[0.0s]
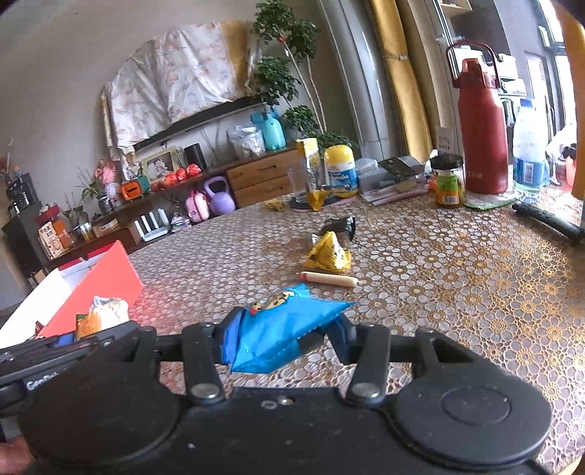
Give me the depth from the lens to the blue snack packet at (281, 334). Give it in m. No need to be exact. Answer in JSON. {"result_m": 0.1}
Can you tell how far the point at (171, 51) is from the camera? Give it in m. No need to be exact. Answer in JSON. {"result_m": 1.3}
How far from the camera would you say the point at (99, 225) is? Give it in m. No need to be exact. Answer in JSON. {"result_m": 1.7}
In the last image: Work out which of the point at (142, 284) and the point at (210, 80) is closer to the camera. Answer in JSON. {"result": "point at (142, 284)"}
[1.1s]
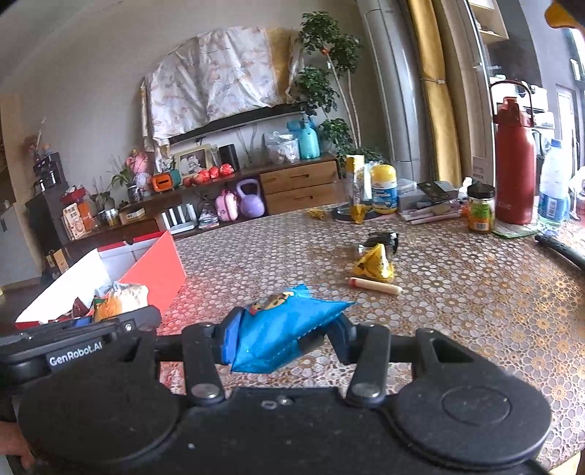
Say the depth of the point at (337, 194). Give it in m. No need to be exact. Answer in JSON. {"result_m": 1.7}
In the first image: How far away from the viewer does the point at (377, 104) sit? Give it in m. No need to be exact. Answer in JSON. {"result_m": 1.4}
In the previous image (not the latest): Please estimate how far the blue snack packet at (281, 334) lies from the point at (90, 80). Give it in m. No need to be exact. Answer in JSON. {"result_m": 2.5}
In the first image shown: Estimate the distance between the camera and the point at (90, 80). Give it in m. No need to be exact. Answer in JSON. {"result_m": 1.4}
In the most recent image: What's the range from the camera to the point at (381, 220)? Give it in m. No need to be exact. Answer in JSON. {"result_m": 0.6}
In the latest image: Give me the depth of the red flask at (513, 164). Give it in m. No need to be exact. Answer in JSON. {"result_m": 0.4}
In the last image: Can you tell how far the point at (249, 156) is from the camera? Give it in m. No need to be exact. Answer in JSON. {"result_m": 1.9}
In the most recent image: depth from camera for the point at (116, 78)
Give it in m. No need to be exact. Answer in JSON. {"result_m": 1.6}
